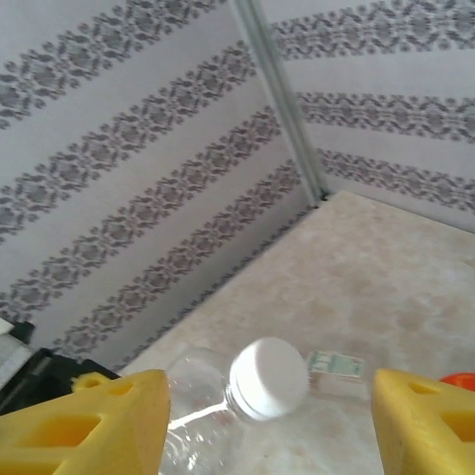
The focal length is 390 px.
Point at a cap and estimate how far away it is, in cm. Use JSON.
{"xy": [268, 378], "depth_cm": 15.9}
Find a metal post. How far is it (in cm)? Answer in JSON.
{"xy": [284, 109], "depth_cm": 81.4}
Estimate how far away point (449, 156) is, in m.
0.596
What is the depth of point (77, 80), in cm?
59.8
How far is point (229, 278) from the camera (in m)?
0.894
